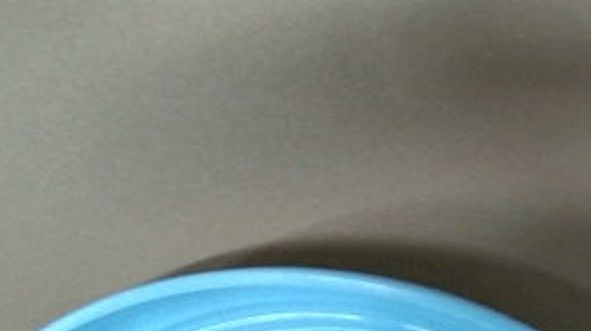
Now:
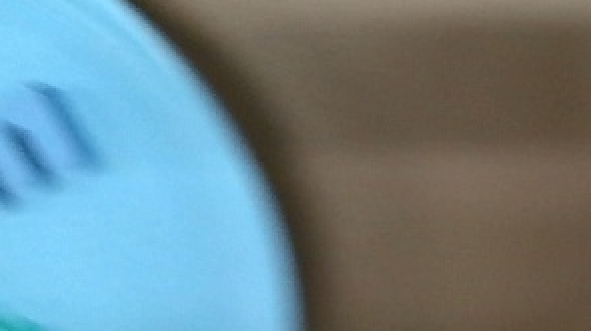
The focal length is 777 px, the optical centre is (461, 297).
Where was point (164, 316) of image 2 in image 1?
out of view
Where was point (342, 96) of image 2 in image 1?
out of view
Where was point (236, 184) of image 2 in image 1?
out of view
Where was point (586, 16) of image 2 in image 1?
out of view
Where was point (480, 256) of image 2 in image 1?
out of view
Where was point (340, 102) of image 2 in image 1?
out of view
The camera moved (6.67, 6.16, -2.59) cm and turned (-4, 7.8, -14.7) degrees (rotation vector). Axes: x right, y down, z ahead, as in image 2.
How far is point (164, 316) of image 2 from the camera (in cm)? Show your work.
In image 1: out of view, so can't triangulate
Depth ≈ 21.8 cm
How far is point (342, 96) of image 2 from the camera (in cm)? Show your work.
In image 1: out of view, so can't triangulate
Depth ≈ 19.6 cm
